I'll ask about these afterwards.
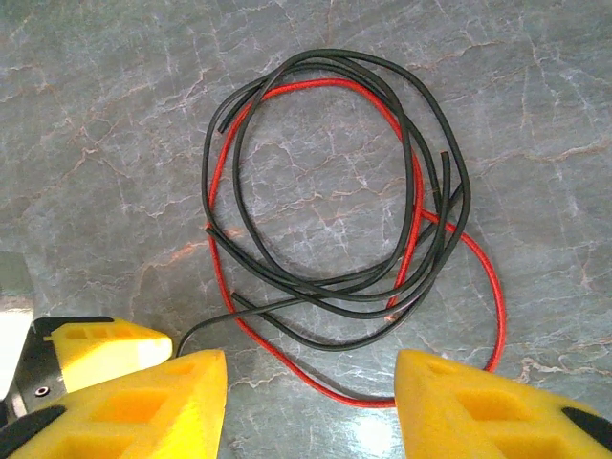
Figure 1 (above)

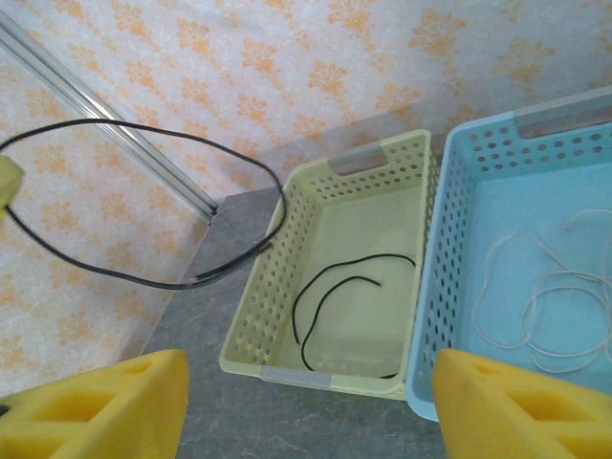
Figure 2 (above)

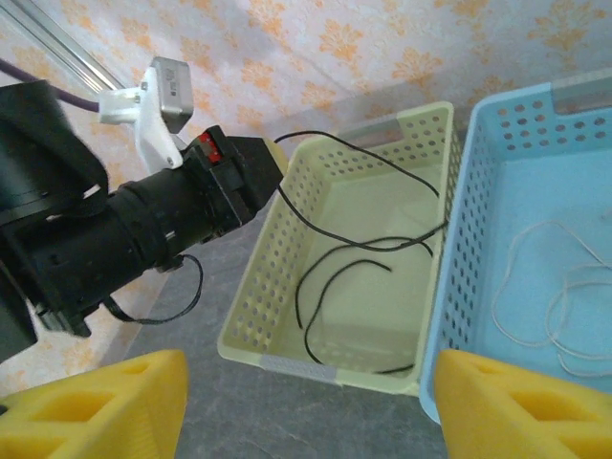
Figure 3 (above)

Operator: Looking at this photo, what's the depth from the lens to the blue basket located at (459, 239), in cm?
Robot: approximately 30.6 centimeters
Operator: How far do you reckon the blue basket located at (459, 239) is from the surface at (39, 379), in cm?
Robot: approximately 64.3 centimeters
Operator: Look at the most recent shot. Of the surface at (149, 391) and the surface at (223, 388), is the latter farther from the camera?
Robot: yes
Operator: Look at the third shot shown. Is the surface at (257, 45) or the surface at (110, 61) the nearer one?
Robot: the surface at (257, 45)
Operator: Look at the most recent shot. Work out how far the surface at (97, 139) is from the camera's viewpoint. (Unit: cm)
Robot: approximately 64.4 centimeters
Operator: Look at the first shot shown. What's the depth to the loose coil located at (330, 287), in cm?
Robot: approximately 19.2 centimeters
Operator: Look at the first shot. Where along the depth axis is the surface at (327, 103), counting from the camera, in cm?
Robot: approximately 19.1 centimeters
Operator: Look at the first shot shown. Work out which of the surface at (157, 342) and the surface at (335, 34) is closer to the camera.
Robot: the surface at (335, 34)
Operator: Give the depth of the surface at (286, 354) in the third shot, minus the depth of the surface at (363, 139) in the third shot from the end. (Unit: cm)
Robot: 23.6 centimeters
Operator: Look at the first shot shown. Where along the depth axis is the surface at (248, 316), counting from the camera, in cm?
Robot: approximately 21.0 centimeters
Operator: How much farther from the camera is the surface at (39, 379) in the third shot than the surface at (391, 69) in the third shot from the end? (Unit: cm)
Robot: 39.2 centimeters
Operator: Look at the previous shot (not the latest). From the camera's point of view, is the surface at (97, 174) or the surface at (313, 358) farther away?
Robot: the surface at (97, 174)
